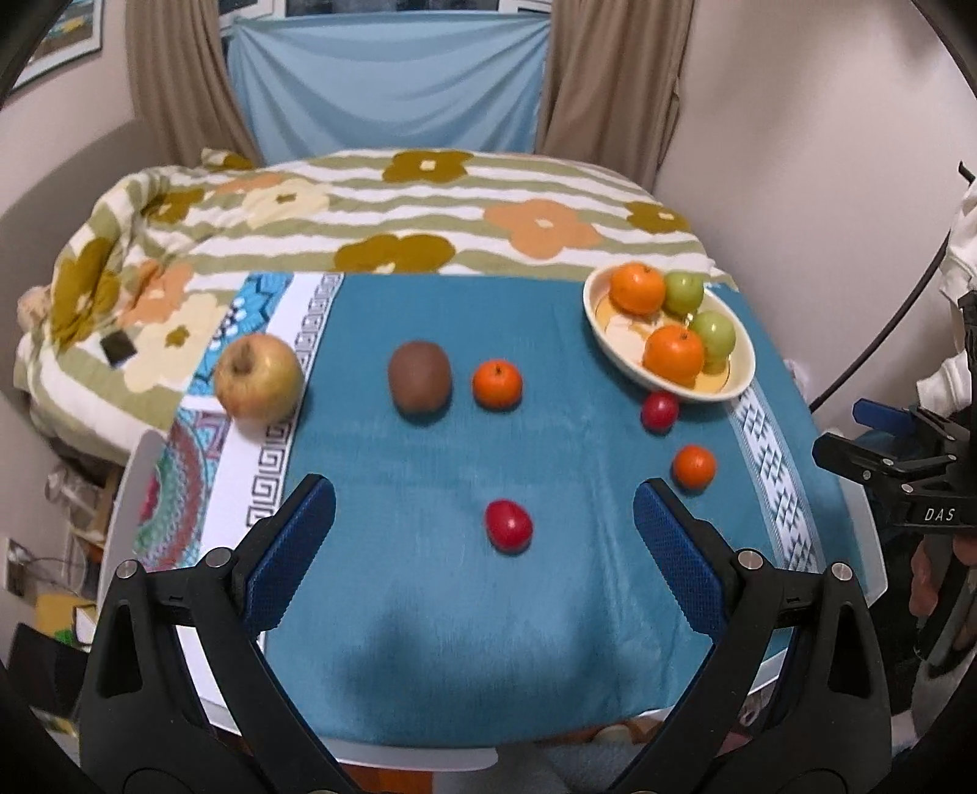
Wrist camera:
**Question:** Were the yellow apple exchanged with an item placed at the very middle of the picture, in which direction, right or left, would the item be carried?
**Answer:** left

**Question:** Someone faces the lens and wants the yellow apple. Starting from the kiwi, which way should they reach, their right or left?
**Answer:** right

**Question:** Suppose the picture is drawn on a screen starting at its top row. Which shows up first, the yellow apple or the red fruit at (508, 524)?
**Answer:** the yellow apple

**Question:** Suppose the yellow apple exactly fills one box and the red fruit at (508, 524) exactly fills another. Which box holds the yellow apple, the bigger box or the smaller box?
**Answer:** the bigger box

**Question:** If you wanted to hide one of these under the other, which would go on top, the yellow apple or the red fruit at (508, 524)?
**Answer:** the yellow apple

